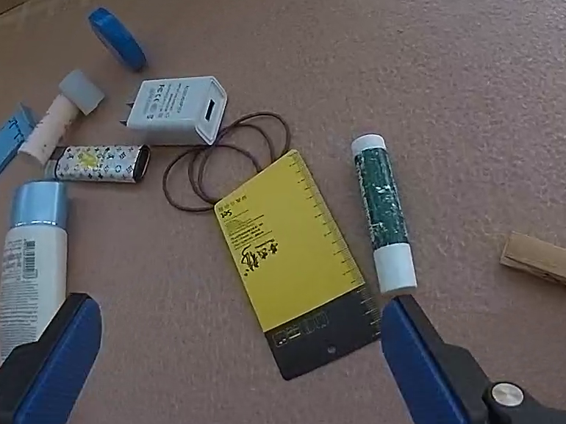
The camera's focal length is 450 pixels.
**For someone standing opposite the camera and facing it, is the blue round lid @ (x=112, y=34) to their right or left of the yellow ruler card @ (x=300, y=272)?
(a) left (b) right**
b

**If objects were handed over in order from the top of the image to the bottom, which of the white charger or the yellow ruler card @ (x=300, y=272) would be handed over last?
(a) the yellow ruler card (b) the white charger**
a

**If the white charger were shoved straight away from the yellow ruler card @ (x=300, y=272), which way would it slide in the camera's view, right or left?
(a) right (b) left**
b

